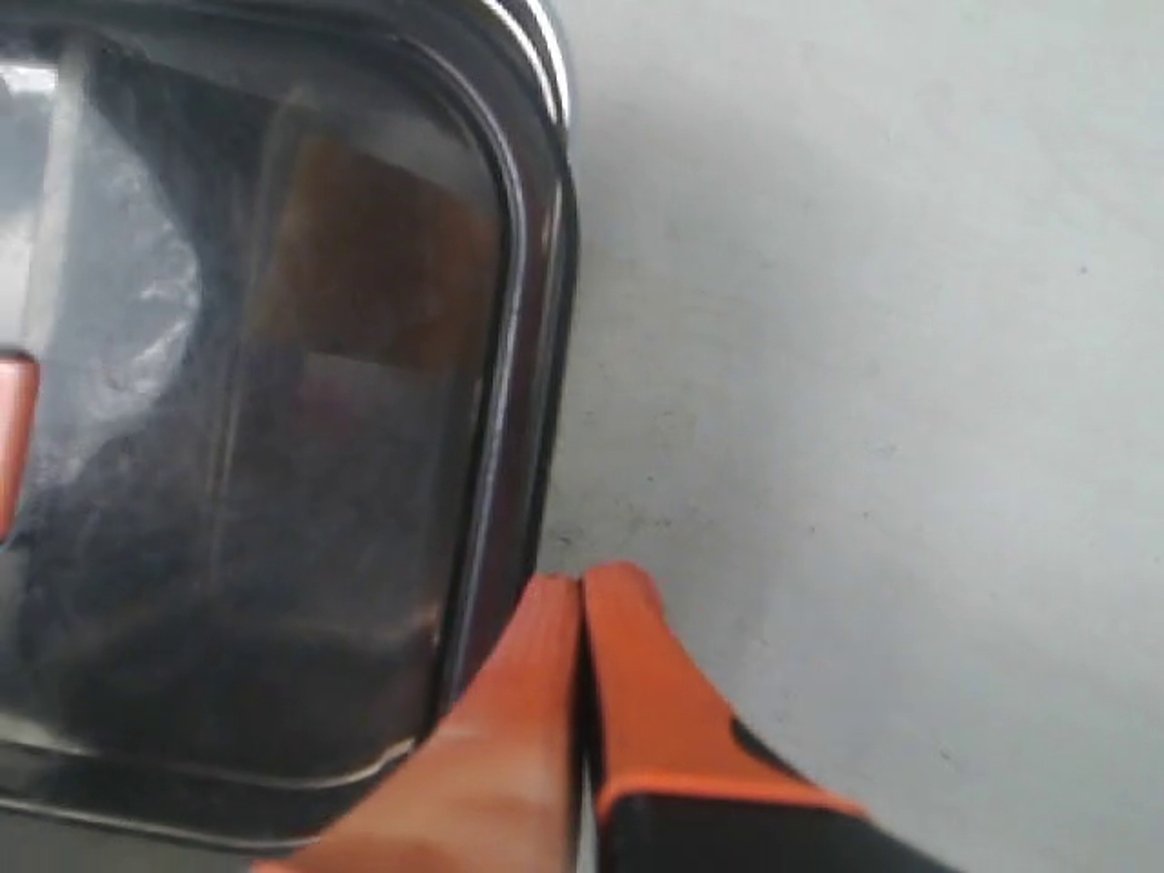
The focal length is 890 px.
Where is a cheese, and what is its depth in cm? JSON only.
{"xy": [373, 246], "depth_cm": 19.0}
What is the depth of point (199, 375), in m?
0.191
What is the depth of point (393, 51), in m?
0.188
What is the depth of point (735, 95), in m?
0.192
